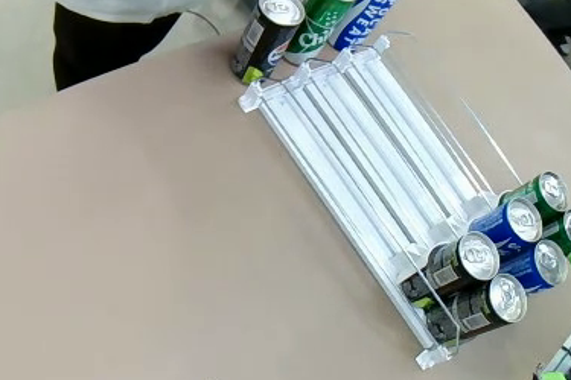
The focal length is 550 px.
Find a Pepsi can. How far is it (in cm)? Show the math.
Position in the image: (512, 224)
Edges: (494, 209), (530, 246)
Span in the image = sqrt((530 - 494)**2 + (246 - 209)**2) = 52 px
Real span ~ 5.6 cm
Distance from the camera = focal length * real span / span in the image = 550 * 5.6 / 52 = 59.2 cm
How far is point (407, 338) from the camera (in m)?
0.62
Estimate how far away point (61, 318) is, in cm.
45.8
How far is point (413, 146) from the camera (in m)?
0.72
